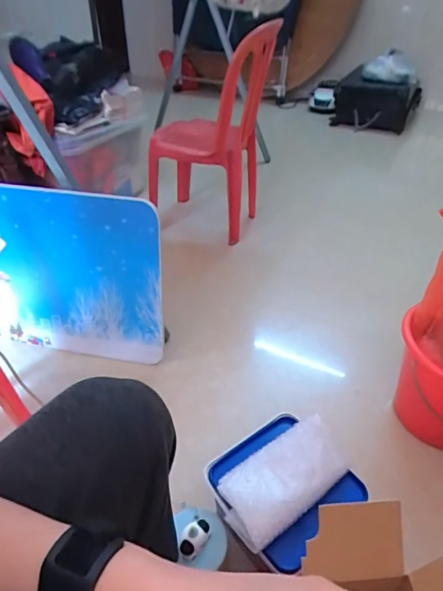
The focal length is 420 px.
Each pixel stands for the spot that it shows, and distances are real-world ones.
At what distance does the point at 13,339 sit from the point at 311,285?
2.529ft

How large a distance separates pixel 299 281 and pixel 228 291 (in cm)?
20.3

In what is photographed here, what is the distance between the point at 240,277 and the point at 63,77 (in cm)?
71.4

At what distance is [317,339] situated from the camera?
3.322ft

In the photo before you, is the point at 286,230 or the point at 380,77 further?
the point at 380,77

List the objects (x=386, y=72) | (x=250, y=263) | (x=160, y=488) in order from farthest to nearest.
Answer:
1. (x=386, y=72)
2. (x=250, y=263)
3. (x=160, y=488)

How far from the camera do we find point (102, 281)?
0.879 m

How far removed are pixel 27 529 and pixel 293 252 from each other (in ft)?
3.710

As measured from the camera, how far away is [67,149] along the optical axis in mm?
1188

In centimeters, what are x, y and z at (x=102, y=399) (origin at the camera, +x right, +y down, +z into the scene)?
(-10.2, 9.0, 35.9)

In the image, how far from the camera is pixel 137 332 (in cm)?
92.5

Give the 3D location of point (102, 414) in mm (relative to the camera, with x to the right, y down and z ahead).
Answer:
(-100, 100, 351)

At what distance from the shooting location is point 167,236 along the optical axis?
4.601 ft

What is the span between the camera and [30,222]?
82.5 centimetres

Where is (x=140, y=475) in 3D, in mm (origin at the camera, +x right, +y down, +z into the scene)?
(-65, 145, 335)

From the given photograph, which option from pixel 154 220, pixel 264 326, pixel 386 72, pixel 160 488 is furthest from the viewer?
pixel 386 72

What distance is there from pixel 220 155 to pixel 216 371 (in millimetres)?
642

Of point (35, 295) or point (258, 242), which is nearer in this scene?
point (35, 295)

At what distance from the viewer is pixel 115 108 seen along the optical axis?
1.309 metres

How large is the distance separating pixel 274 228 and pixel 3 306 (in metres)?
0.855

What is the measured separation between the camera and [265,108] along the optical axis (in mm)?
2643

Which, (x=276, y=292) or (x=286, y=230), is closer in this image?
(x=276, y=292)

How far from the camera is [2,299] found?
936mm
